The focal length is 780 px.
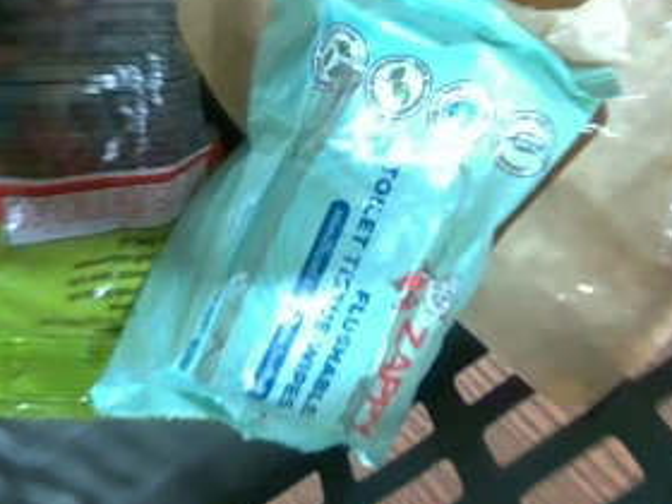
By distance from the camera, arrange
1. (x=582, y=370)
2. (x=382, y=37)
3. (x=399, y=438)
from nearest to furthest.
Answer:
(x=382, y=37) → (x=582, y=370) → (x=399, y=438)

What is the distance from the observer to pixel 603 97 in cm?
17.6

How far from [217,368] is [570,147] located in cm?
9.9

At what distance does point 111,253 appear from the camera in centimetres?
17.5

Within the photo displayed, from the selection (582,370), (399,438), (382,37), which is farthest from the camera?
(399,438)

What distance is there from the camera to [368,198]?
170 mm

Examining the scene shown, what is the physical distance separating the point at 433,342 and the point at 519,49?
6.8cm

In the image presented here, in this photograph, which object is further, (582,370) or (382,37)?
(582,370)

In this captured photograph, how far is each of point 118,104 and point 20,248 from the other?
39 mm

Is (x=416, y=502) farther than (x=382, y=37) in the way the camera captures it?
Yes

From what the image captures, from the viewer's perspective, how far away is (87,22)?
15.3 cm

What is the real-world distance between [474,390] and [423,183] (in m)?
0.066

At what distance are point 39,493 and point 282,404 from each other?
0.344 feet

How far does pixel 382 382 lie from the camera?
18.4 centimetres

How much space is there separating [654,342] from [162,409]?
119mm

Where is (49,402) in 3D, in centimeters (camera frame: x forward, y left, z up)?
(20.5, 7.6, -4.0)

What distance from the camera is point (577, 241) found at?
0.632 ft

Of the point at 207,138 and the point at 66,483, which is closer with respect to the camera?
the point at 207,138

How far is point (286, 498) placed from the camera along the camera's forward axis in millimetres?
222

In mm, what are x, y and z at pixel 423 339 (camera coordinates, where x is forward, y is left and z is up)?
(181, -20, -20)

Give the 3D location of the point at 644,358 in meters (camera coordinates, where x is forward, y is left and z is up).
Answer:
(0.183, -0.071, -0.025)

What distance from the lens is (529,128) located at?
0.170 metres

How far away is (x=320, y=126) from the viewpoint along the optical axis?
0.535 feet
